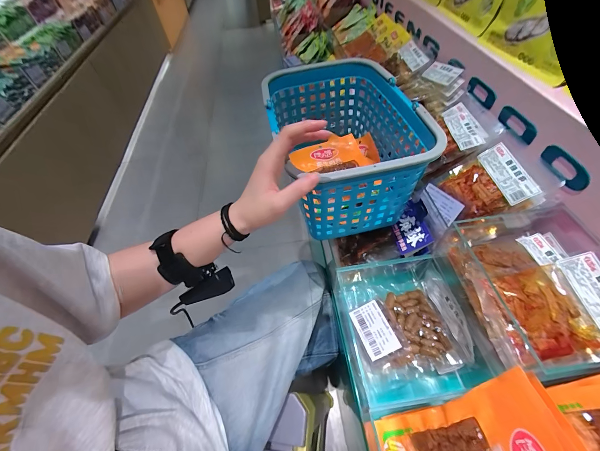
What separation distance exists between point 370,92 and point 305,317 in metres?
0.476

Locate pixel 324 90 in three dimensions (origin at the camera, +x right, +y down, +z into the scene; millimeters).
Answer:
(54, -297, 595)

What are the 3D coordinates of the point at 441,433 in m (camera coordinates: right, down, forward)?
(0.186, 0.274, 0.354)

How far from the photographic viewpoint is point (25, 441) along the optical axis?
0.576 feet

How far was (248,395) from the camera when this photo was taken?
42.9 centimetres

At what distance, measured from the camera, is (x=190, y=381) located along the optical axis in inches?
15.10

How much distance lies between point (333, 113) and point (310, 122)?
40.5 centimetres

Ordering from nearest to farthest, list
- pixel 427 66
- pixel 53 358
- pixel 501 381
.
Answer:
pixel 53 358, pixel 501 381, pixel 427 66

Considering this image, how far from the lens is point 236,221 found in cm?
30.5

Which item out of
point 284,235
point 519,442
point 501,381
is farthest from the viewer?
point 284,235

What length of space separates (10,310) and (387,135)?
557mm

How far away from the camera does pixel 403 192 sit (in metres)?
0.436

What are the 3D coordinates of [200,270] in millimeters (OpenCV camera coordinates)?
(-123, 56, 333)

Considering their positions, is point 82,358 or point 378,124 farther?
point 378,124

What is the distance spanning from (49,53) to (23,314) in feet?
5.500

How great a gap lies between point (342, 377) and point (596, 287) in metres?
0.725

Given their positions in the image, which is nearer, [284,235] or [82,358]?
[82,358]

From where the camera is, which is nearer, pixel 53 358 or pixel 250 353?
pixel 53 358

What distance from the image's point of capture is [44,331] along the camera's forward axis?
197mm

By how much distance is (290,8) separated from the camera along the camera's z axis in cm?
148.1

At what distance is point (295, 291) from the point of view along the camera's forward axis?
548mm

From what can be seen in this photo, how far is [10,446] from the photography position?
6.71 inches

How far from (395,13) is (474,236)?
2.628 feet
